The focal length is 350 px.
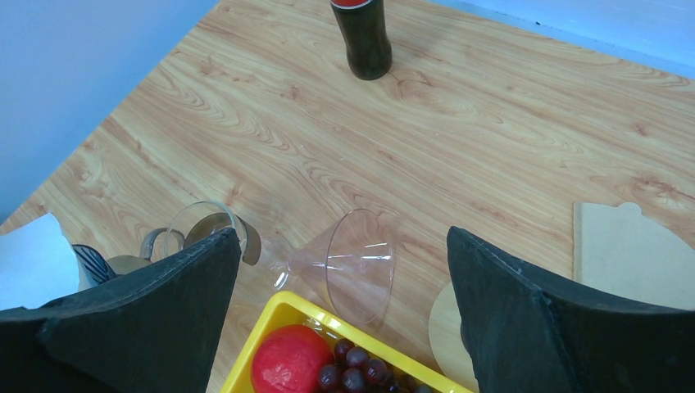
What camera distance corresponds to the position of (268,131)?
0.515m

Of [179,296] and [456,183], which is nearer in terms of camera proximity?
[179,296]

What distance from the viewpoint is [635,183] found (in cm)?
37.3

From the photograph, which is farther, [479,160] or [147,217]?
[147,217]

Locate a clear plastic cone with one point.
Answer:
(356, 262)

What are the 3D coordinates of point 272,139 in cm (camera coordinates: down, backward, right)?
(-7.9, -50.8, -10.3)

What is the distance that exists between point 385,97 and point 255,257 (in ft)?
0.934

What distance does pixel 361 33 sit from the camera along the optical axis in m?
0.434

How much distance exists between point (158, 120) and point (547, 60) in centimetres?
58.8

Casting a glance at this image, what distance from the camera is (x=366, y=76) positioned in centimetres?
50.3

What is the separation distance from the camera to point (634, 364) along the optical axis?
56mm

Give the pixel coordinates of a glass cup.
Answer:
(202, 230)

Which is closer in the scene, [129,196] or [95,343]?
[95,343]

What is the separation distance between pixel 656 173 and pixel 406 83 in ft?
0.997

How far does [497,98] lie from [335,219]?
260 millimetres

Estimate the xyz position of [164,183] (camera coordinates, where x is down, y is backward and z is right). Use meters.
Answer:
(-0.016, -0.522, -0.268)

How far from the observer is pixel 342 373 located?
0.304 m

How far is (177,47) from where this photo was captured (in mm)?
643

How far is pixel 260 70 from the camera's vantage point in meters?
0.570
